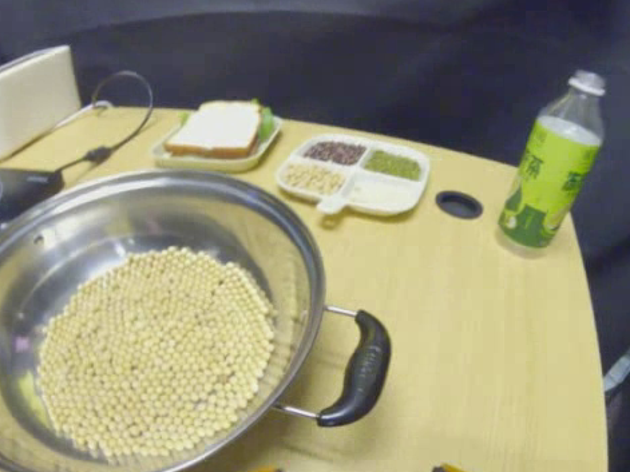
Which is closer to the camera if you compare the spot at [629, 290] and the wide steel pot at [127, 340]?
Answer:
wide steel pot at [127, 340]
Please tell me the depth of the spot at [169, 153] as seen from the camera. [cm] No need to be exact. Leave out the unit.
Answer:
53
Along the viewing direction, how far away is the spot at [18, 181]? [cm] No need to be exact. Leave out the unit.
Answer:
41
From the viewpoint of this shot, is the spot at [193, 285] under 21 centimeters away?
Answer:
No
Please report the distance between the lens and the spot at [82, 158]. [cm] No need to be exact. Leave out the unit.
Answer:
52
